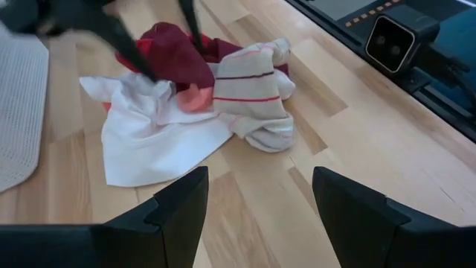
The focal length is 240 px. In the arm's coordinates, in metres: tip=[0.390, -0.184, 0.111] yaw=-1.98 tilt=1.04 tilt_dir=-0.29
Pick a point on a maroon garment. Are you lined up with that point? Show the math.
Maroon garment: at (175, 51)
Where the gripper would land if it went straight down: (281, 239)
Error right in the image ≈ -0.072 m
Error up in the image ≈ 0.144 m
Image right, in the arm's axes = (cos(yaw), sin(yaw)) = (cos(-1.98), sin(-1.98)) = (-0.398, -0.917)
Image up, in the arm's axes = (-sin(yaw), cos(yaw)) = (0.917, -0.398)
Move = error right * image right + error up * image up = -0.072 * (-0.398, -0.917) + 0.144 * (0.917, -0.398) = (0.161, 0.009) m
New position = tip + move = (0.390, -0.184) + (0.161, 0.009) = (0.551, -0.175) m
Length of the move = sqrt(0.161^2 + 0.009^2) = 0.161 m
Lined up (within 0.02 m)? 0.161 >= 0.02, so no
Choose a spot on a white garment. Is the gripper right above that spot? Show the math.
White garment: at (152, 138)
Where the gripper would land if it went straight down: (281, 239)
Error right in the image ≈ -0.116 m
Error up in the image ≈ 0.098 m
Image right, in the arm's axes = (cos(yaw), sin(yaw)) = (cos(-1.98), sin(-1.98)) = (-0.398, -0.917)
Image up, in the arm's axes = (-sin(yaw), cos(yaw)) = (0.917, -0.398)
Move = error right * image right + error up * image up = -0.116 * (-0.398, -0.917) + 0.098 * (0.917, -0.398) = (0.136, 0.067) m
New position = tip + move = (0.390, -0.184) + (0.136, 0.067) = (0.526, -0.117) m
Length of the move = sqrt(0.136^2 + 0.067^2) = 0.152 m
Lined up (within 0.02 m)? 0.152 >= 0.02, so no
